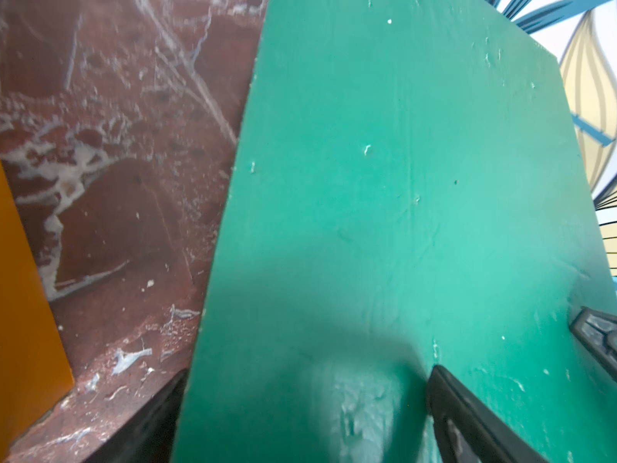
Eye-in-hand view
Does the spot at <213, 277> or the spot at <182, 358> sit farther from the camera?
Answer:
The spot at <182, 358>.
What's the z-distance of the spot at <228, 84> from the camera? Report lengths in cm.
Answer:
Approximately 25.7 centimeters.
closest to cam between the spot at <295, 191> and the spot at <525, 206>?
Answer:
The spot at <295, 191>.
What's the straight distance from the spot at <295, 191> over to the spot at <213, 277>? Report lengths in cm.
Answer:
Approximately 4.1 centimeters.
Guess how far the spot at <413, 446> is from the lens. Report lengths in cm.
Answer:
Approximately 9.3 centimeters.
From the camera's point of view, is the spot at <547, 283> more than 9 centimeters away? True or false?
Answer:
True.
